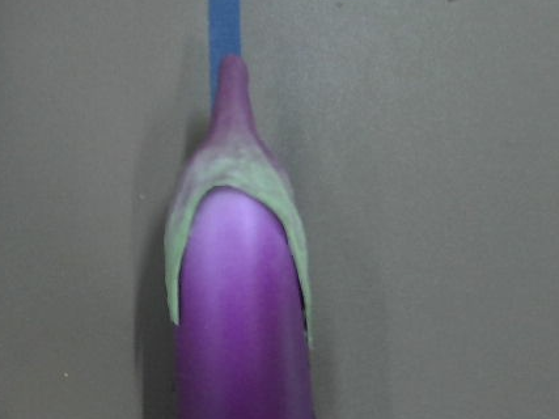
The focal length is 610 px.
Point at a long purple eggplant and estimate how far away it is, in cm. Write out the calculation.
Pixel: (238, 291)
Opposite edges: (172, 317), (308, 311)
Apparent span = sqrt((308 - 172)**2 + (317 - 311)**2) = 136 px
Physical span ~ 3.7 cm
Depth = focal length * physical span / apparent span = 610 * 3.7 / 136 = 16.6 cm
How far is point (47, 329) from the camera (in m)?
0.182
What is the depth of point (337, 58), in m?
0.193
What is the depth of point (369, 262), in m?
0.189
